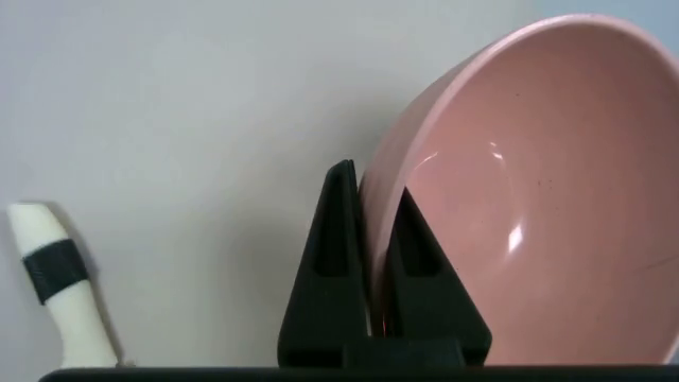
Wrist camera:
What depth does the camera see the spot at pixel (209, 75) at? Tell me briefly. -> About 19.3 cm from the camera.
the depth at the spot at pixel (4, 61)? Tell me briefly. -> Close to 17.1 cm.
How much distance separates the camera from the spot at pixel (570, 117)? Tell me briefly. -> About 13.8 cm from the camera.
In this photo, does the spot at pixel (240, 76) lie less than 40 cm from the point the shot was taken from? Yes or no? -> Yes.
Depth of the spot at pixel (610, 242) from the viewer? Tell me briefly. -> 14.7 cm.
Quick check: how far is the spot at pixel (570, 117) from the spot at pixel (504, 152)? Tell me briefly. -> Roughly 2.8 cm in a straight line.
